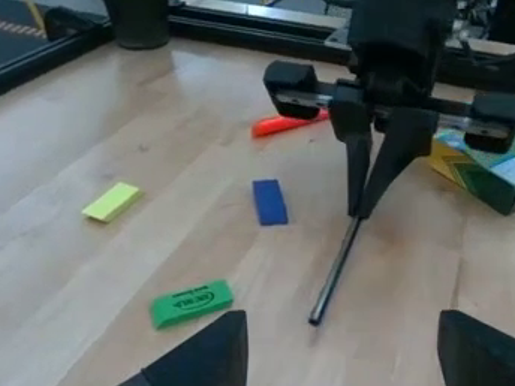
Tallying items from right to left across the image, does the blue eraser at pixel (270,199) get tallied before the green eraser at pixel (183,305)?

yes

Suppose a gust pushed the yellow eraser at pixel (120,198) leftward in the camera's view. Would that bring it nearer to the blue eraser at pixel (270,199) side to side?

no

